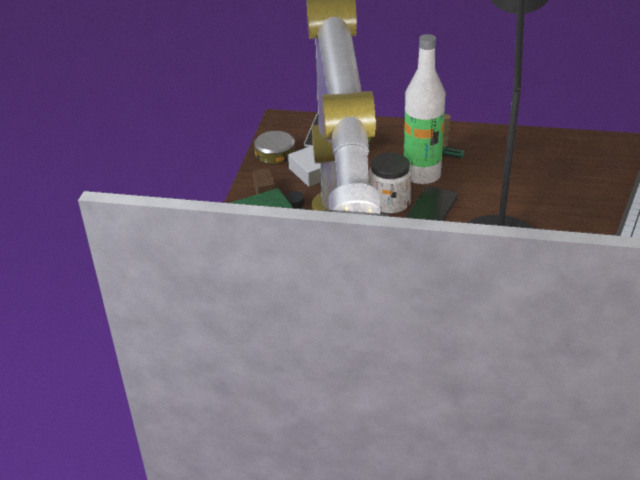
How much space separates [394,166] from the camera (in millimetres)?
1727

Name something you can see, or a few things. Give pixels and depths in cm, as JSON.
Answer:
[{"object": "cap", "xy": [295, 199], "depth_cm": 178.7}, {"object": "phone", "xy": [433, 204], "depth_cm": 177.5}]

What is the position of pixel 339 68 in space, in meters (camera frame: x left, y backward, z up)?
(-0.030, -1.407, 0.263)

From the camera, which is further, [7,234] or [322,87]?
[7,234]

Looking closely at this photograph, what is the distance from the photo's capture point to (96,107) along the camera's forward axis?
402.4 cm

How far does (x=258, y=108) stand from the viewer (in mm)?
3966

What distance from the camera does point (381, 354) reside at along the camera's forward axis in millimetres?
1254

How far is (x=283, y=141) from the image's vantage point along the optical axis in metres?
1.922

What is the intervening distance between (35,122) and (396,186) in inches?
103.80

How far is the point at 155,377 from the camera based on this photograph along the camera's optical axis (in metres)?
1.374

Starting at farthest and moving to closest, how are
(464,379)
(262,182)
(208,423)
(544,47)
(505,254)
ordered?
1. (544,47)
2. (262,182)
3. (208,423)
4. (464,379)
5. (505,254)

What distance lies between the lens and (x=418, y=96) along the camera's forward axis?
172.9 centimetres

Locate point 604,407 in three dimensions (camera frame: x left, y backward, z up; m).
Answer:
(-0.385, -1.238, -0.226)

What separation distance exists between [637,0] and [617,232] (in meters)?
3.408

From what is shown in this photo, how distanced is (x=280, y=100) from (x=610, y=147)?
7.450ft

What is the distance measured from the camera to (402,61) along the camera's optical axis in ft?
13.958

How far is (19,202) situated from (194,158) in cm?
69.2

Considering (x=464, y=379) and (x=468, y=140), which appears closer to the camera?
(x=464, y=379)
